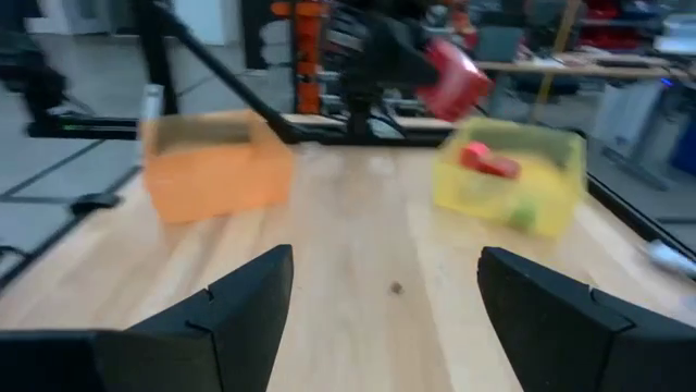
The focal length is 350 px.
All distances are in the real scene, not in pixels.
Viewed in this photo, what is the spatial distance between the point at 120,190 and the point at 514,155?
26.15 inches

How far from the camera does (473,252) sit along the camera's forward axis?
1.361ft

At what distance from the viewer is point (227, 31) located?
443.4cm

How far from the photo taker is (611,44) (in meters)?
3.291

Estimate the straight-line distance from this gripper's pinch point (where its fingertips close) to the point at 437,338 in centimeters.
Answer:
23.5

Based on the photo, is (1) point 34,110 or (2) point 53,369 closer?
(2) point 53,369

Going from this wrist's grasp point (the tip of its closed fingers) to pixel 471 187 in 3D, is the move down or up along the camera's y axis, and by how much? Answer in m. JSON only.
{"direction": "up", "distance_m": 0.032}

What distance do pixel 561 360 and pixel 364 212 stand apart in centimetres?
41.2

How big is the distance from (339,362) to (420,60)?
0.261 m

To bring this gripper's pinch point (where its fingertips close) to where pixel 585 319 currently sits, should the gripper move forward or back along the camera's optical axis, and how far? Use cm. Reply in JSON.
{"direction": "back", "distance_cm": 4.7}

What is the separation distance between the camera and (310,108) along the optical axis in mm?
2565

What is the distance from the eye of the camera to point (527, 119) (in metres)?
3.002

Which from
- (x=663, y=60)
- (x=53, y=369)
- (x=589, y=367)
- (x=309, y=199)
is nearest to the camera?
(x=53, y=369)

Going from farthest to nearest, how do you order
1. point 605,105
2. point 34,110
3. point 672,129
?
point 605,105
point 672,129
point 34,110

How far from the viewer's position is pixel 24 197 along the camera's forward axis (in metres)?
1.902

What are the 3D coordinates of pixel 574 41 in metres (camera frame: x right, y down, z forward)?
(1.621, -1.121, 2.506)

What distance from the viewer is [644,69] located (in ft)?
6.859

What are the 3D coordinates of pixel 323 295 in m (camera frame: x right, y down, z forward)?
(-0.026, 0.097, 0.347)

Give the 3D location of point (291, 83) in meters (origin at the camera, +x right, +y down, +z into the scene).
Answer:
(-0.429, -0.850, 2.612)

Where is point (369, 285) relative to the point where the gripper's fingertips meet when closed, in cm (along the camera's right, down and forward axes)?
(1.0, 7.2, 25.2)

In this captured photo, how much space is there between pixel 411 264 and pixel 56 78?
0.706 m

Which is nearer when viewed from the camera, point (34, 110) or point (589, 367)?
point (589, 367)

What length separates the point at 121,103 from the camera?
2737mm

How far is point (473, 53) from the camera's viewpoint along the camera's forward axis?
6.835ft

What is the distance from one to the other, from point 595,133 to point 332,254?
11.749ft

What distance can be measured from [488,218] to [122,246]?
1.497 feet

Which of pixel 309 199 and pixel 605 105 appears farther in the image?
pixel 605 105
